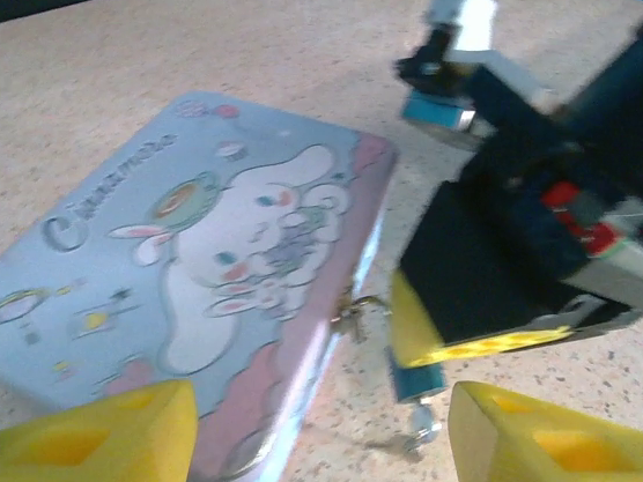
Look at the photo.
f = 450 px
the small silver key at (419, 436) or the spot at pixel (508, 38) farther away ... The spot at pixel (508, 38).
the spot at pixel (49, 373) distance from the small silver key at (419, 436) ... 6 inches.
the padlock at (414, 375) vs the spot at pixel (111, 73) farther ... The spot at pixel (111, 73).
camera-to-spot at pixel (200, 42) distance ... 18 inches.
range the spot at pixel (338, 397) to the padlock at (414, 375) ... 2 inches.
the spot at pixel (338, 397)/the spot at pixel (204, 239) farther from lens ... The spot at pixel (338, 397).
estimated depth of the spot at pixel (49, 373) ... 6 inches.
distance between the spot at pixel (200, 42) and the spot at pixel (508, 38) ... 13 inches.
